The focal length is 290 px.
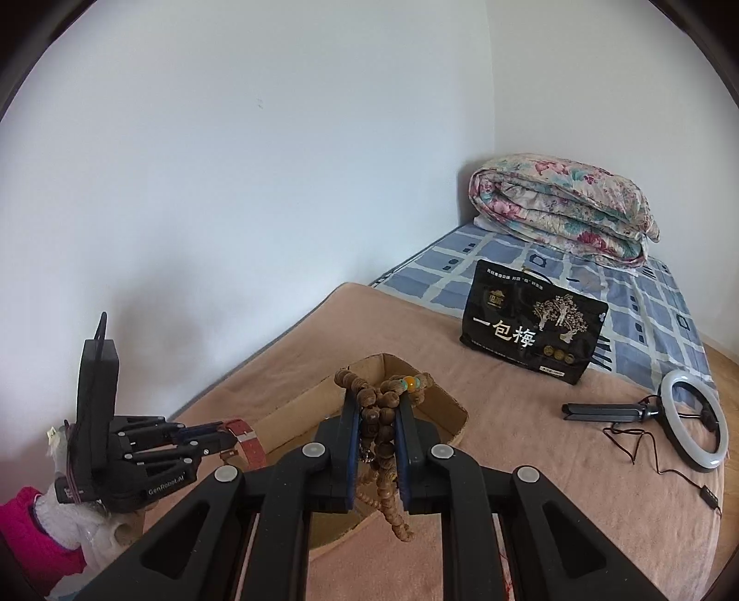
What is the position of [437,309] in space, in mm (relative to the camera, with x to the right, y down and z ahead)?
(141, -26, 605)

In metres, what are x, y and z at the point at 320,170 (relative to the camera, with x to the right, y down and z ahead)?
(-0.099, -0.291, 0.490)

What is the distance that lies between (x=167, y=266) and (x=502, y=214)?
1010 millimetres

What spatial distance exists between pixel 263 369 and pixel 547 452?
47.6 cm

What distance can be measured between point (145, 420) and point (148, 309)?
21.1cm

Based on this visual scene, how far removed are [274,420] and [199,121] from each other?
1.431 ft

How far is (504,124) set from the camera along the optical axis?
105.1 centimetres

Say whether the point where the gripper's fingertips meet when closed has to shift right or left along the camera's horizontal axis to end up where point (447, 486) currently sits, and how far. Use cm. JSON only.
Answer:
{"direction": "right", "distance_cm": 1.8}

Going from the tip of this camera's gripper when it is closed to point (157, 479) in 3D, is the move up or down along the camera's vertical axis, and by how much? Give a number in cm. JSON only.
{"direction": "down", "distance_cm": 6.9}

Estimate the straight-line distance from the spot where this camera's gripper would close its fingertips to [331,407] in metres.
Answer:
0.283

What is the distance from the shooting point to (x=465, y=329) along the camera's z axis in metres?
0.473

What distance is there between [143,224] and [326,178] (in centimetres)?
35.4

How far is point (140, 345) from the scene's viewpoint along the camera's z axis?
1.076ft

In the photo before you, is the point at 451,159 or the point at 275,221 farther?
the point at 451,159

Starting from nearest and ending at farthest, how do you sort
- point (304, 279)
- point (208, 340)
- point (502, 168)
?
1. point (208, 340)
2. point (304, 279)
3. point (502, 168)

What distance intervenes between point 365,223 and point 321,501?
64.7cm

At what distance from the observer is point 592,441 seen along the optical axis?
11.85 inches

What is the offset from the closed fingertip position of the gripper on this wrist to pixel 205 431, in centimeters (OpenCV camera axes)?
(-15.3, 6.4, 8.4)

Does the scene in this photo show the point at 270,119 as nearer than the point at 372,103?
Yes

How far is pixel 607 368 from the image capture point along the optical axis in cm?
41.6

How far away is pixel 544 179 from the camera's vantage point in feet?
2.390

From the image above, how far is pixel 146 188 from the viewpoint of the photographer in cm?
26.1

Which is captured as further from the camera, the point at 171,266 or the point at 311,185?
the point at 311,185

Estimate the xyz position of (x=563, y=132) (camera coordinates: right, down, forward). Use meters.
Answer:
(0.905, -0.890, 0.891)

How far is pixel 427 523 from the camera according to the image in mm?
262

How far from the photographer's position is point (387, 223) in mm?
712

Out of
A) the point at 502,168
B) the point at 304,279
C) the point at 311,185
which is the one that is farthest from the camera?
the point at 502,168
